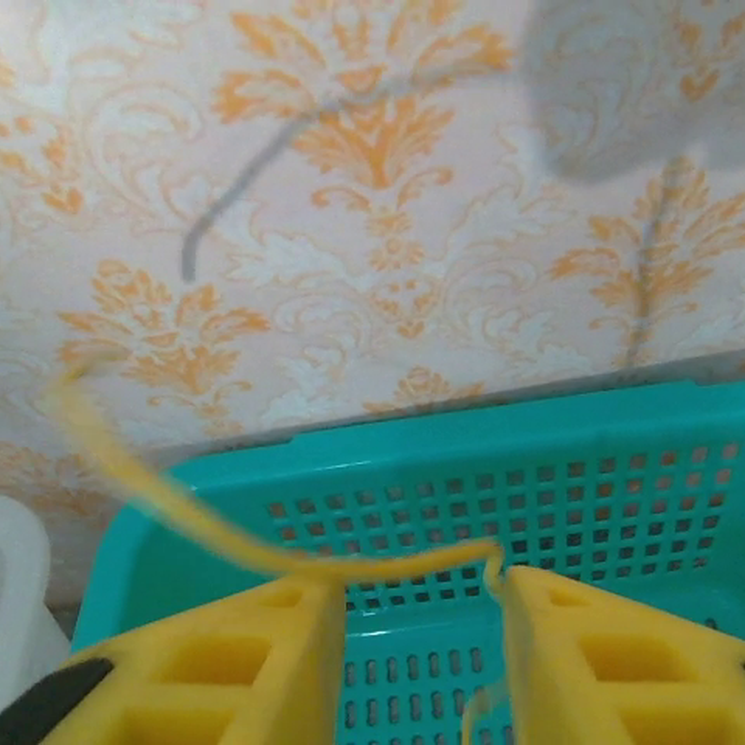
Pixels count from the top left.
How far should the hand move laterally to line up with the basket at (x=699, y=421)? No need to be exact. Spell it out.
right three inches
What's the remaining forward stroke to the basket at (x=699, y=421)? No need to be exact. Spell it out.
four inches
